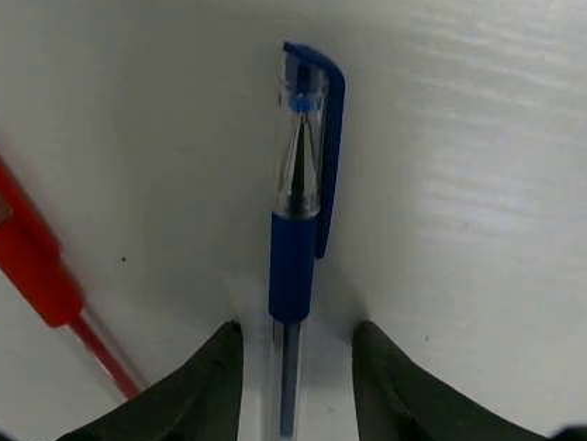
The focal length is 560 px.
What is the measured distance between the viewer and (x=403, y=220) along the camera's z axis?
0.420ft

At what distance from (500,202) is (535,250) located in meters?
0.017

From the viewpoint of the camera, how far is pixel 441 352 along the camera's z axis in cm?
15.0

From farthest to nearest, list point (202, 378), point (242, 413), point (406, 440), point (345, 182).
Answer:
point (242, 413), point (345, 182), point (202, 378), point (406, 440)

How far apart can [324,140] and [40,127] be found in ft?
0.197

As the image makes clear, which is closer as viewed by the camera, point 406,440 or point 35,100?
point 406,440

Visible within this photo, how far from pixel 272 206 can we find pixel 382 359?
0.132 feet

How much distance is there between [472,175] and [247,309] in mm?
65

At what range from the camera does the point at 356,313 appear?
5.63 inches

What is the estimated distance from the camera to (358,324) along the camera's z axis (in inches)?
5.72

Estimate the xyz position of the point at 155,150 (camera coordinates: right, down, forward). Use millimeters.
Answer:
(-30, -15, 121)

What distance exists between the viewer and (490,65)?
10.9 cm

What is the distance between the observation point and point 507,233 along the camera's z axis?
12.9 centimetres

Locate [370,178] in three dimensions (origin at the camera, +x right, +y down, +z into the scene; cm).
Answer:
(1.7, -0.9, 12.2)

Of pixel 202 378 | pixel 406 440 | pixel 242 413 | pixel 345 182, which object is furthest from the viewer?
pixel 242 413

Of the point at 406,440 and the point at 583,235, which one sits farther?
the point at 583,235

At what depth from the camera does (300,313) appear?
0.133 meters

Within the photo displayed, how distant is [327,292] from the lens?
5.51 inches

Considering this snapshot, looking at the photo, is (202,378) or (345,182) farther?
(345,182)

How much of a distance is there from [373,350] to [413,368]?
0.052 feet

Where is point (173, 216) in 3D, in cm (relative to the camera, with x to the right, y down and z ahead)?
(-2.8, -0.1, 12.9)

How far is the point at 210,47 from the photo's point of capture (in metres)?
0.109

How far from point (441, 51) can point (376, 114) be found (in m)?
0.017
